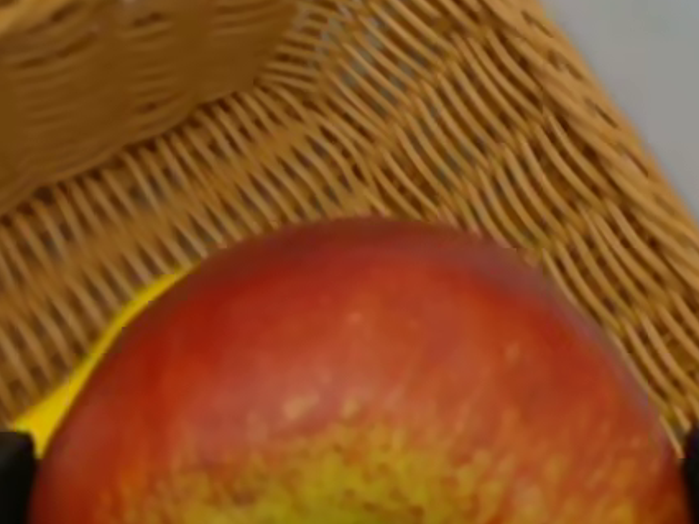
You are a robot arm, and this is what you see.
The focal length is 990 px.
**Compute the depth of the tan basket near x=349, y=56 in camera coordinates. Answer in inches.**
9.8 in

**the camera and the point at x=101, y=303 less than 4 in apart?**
No

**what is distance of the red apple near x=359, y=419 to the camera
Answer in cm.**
8.7 cm

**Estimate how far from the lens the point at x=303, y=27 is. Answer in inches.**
9.6 in

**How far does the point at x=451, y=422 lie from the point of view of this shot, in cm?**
8.8 cm

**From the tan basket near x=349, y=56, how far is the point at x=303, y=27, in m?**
0.014 m

